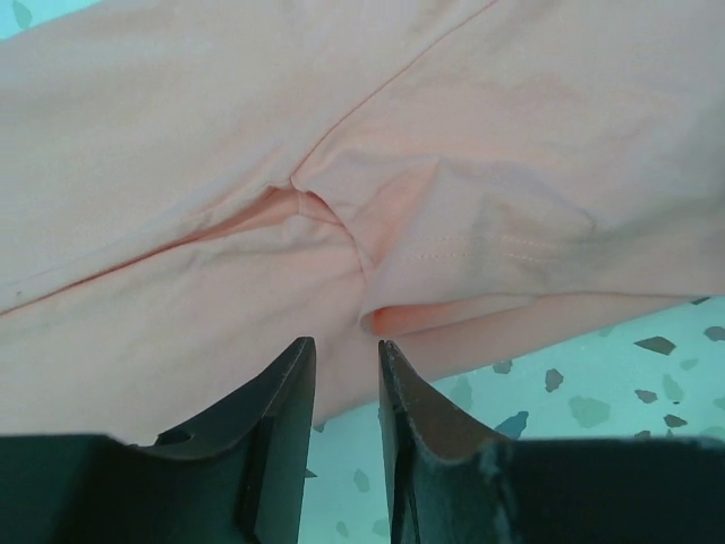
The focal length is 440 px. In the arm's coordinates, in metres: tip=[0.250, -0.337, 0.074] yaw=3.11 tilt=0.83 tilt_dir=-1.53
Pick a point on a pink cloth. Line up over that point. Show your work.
Pink cloth: pixel (471, 181)
Going straight down, the gripper lands at: (359, 326)
Gap right in the image ~ 0.046 m
Gap up in the image ~ 0.062 m
Image right, in the arm's axes = (cos(yaw), sin(yaw)) = (cos(3.11), sin(3.11)) = (-1.000, 0.032)
Image up, in the arm's axes = (-sin(yaw), cos(yaw)) = (-0.032, -1.000)
Move = gap right * image right + gap up * image up = 0.046 * (-1.000, 0.032) + 0.062 * (-0.032, -1.000) = (-0.048, -0.061) m
Target = tip + move = (0.250, -0.337) + (-0.048, -0.061) = (0.202, -0.398) m
Length of the move = sqrt((-0.048)**2 + (-0.061)**2) = 0.078 m
Lined up before moving (within 0.02 m)? 0.078 >= 0.02, so no
